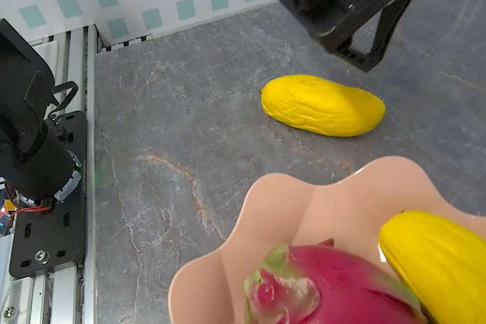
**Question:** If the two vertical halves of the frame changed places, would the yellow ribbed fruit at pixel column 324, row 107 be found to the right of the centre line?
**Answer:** No.

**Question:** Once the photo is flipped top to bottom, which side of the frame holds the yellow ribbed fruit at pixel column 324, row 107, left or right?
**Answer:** Right.

